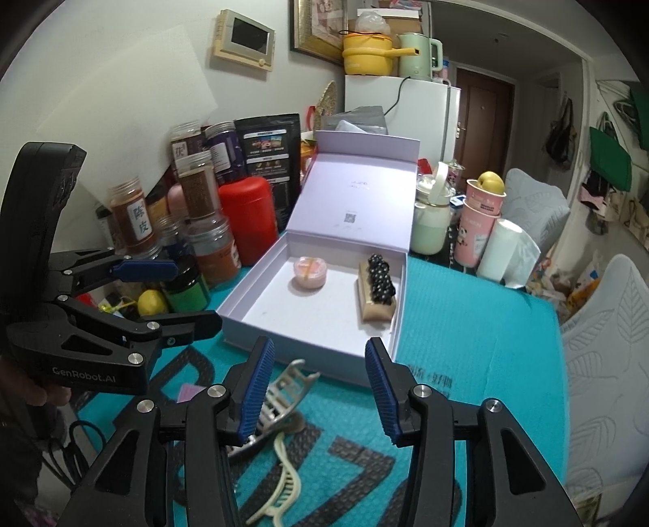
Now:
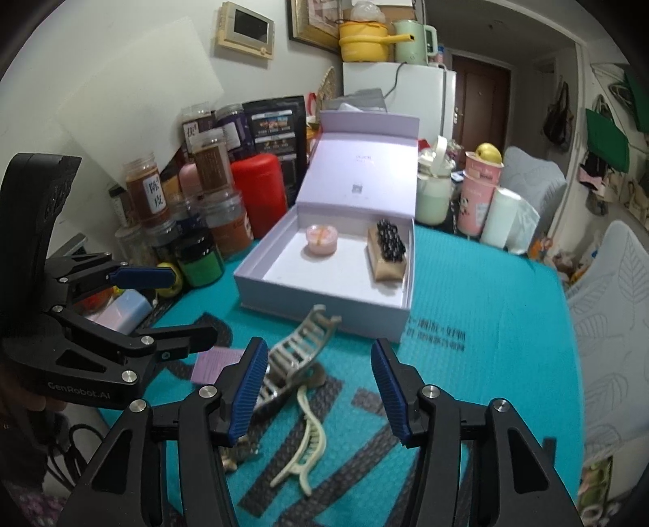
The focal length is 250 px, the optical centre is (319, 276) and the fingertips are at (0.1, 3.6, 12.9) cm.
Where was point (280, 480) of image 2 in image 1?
[255, 519]
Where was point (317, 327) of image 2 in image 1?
[295, 381]
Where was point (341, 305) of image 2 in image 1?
[323, 353]
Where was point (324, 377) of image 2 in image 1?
[303, 423]
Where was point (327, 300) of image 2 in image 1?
[309, 347]
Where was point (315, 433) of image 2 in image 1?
[290, 480]
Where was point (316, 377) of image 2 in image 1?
[295, 424]
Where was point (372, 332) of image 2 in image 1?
[355, 378]
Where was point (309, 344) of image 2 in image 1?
[286, 397]
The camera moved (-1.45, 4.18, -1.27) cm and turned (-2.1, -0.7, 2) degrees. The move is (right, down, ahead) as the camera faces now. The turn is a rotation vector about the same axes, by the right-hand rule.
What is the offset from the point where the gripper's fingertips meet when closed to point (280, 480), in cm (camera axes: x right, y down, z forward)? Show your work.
Same point in image 1: (255, 519)
Lens distortion: too large to triangulate
Depth by eye ≈ 16.6 cm
Right of the camera ≈ -3.4 cm
Down from the camera ≈ 18.2 cm
Offset = (right, down, depth) - fingertips = (-3.4, 18.2, 16.6) - (0.1, 3.6, 12.9) = (-3.5, 14.6, 3.7) cm
Between the fingers? no
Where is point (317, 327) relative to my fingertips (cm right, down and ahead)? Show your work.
Same point in image 1: (295, 381)
Lens distortion: too large to triangulate
Depth by eye ≈ 23.0 cm
Right of the camera = (x - centre x) * depth / focal length = (317 - 319) * 23.0 / 250 = -0.2 cm
Down from the camera = (y - centre y) * depth / focal length = (327 - 276) * 23.0 / 250 = 4.7 cm
Offset = (right, down, depth) - fingertips = (-0.2, 4.7, 23.0) - (0.1, 3.6, 12.9) = (-0.3, 1.1, 10.1) cm
Between the fingers? no
